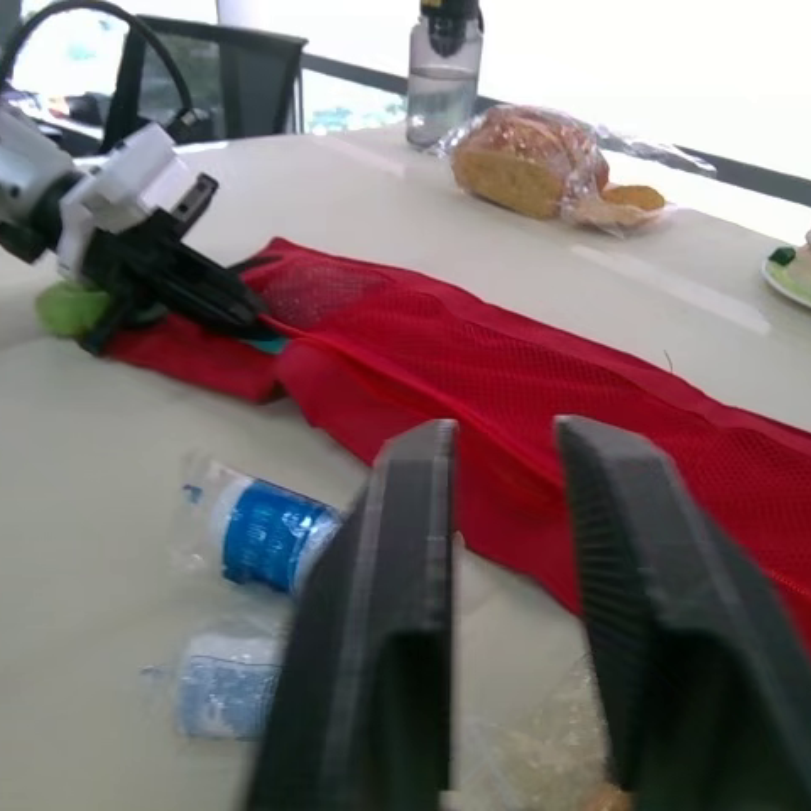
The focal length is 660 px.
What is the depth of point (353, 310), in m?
0.383
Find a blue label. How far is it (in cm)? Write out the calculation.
Position in the image: (271, 524)
Endpoints: (258, 580), (292, 492)
Apparent size = √((292 - 258)² + (580 - 492)²) = 94 px
Physical size ≈ 3.4 cm
Distance = focal length · physical size / apparent size = 660 · 3.4 / 94 = 23.9 cm
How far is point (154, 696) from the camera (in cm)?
20.5
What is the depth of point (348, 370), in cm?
32.8
